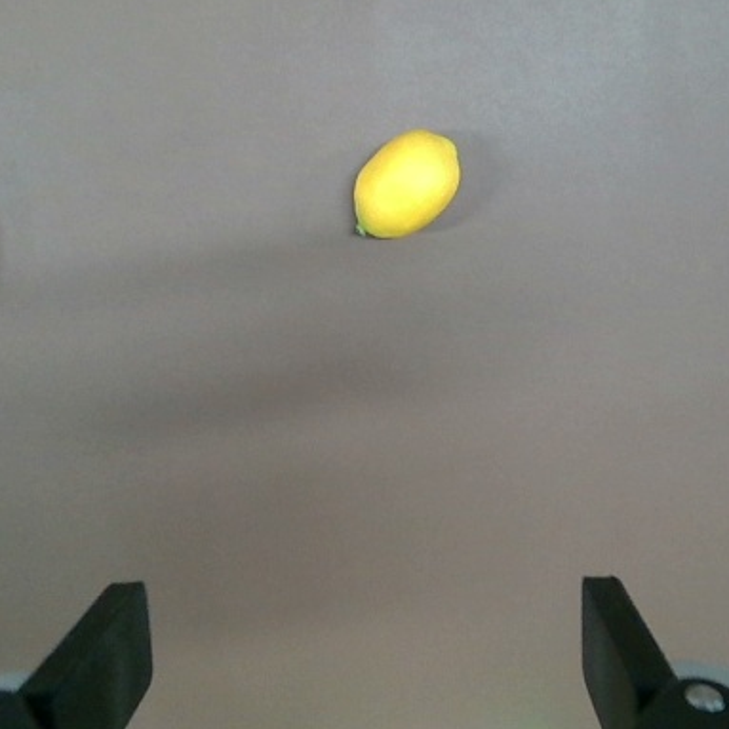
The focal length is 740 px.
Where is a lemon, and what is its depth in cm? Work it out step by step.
Location: (408, 179)
Endpoints: (356, 183), (457, 183)
Apparent size = 457 - 356 = 101 px
Actual size ≈ 7.1 cm
Depth = focal length * actual size / apparent size = 740 * 7.1 / 101 = 52.0 cm
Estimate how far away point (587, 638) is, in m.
0.145
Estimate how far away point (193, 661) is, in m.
0.651
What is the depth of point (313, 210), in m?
0.564
